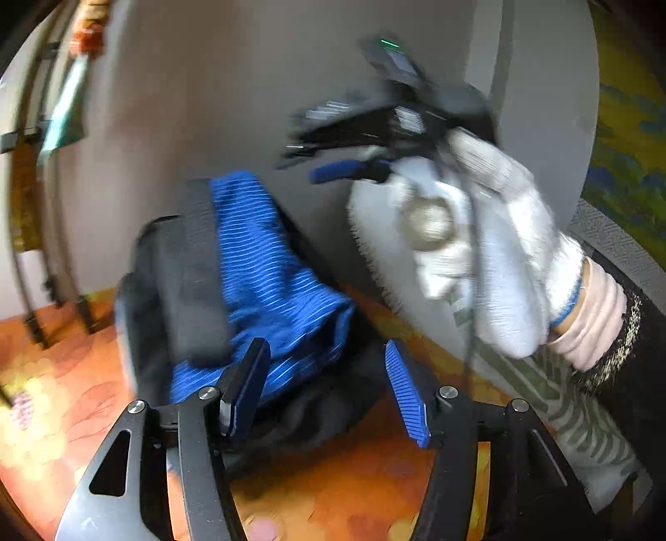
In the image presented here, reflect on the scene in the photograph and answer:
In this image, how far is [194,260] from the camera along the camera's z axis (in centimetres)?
17.7

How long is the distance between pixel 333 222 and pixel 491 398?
0.472 m

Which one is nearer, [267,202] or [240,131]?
[267,202]

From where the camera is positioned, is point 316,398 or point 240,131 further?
point 240,131

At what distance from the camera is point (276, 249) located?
0.192m

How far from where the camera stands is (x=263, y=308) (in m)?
0.155

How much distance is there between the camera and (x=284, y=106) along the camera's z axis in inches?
14.23

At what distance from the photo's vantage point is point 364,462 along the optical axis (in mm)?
172

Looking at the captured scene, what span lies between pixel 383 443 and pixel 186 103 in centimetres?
47.5

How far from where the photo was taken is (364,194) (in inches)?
19.61

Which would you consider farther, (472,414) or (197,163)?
(197,163)

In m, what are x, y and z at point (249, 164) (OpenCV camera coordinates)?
(-0.134, -0.184, 0.384)

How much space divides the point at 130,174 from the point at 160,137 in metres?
0.068

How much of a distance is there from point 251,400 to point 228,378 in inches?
0.46

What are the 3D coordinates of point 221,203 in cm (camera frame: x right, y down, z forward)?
(-10.4, -6.8, 22.4)

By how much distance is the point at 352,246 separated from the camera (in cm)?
62.2

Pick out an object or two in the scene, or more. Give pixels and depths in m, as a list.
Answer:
- orange floral cover [354,491]: 0.146 m
- blue striped pants [271,287]: 0.167 m

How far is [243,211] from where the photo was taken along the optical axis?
0.726 ft
